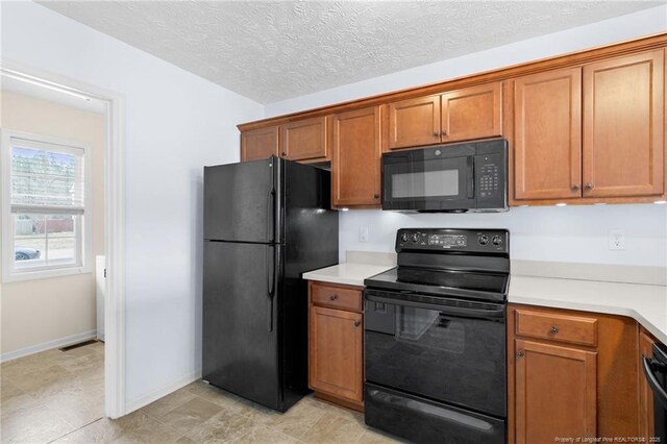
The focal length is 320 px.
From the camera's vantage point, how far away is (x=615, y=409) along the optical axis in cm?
142

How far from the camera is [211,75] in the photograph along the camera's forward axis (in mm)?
2660

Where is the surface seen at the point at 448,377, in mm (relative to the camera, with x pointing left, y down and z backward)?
(-615, 832, -1718)

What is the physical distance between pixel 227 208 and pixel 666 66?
2605 mm

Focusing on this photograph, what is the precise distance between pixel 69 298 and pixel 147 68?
2603mm

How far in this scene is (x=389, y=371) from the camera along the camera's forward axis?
6.23 feet

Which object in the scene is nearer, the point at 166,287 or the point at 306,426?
the point at 306,426

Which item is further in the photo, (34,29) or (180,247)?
(180,247)

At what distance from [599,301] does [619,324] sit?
4.4 inches

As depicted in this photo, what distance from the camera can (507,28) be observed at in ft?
6.70

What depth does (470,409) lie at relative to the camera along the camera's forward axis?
1.67m

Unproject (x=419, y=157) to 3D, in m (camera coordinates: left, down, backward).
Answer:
(-0.57, -0.42, -2.13)

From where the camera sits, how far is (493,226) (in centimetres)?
224

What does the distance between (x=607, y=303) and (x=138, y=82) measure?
3.03 meters

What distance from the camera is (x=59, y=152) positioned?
333 cm

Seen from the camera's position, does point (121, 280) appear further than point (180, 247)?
No

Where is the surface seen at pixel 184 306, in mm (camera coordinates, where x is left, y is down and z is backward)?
(1183, 677, -2564)

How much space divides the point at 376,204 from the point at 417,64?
1.16 metres

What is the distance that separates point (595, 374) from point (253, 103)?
326 cm

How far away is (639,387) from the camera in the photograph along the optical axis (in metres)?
1.38

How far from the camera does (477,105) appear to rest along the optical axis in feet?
6.59
